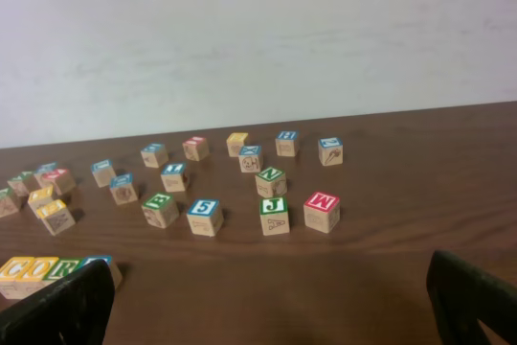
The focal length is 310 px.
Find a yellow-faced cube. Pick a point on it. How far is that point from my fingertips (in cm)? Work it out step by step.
Where the fingertips would meet: pixel (262, 285), depth ≈ 9.5 cm
Yellow-faced cube: pixel (54, 214), depth ≈ 39.5 cm
Ahead = object depth − fingertip depth = 39.5 − 9.5 = 30.0 cm
Right of the fingertips ≈ -26.8 cm
Down from the fingertips ≈ 2.0 cm
Distance = √(ahead² + right² + down²) = √(30.0² + (-26.8)² + 2.0²) = 40.3 cm
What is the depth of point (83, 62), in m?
0.59
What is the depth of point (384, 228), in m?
0.34
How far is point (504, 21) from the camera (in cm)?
50.8
